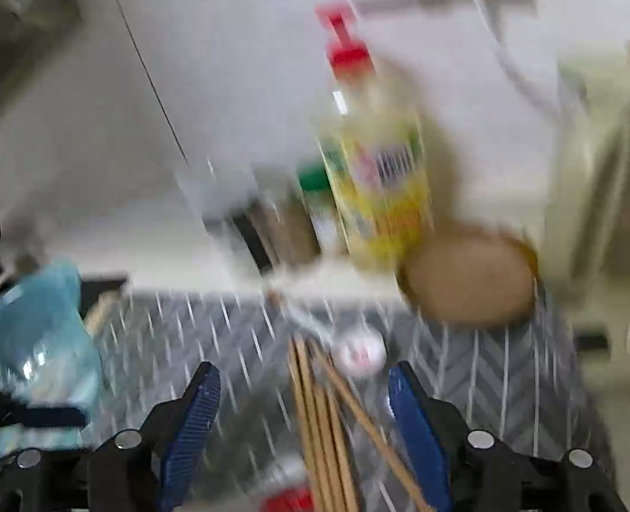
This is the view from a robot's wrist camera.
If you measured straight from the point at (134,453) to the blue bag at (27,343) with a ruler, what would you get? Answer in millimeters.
about 529mm
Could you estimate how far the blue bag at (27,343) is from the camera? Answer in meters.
about 0.410m
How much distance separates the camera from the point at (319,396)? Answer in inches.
about 11.2in
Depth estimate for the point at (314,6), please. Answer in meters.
about 0.289m
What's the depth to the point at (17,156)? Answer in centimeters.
about 54.1cm
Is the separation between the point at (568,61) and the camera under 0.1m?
no
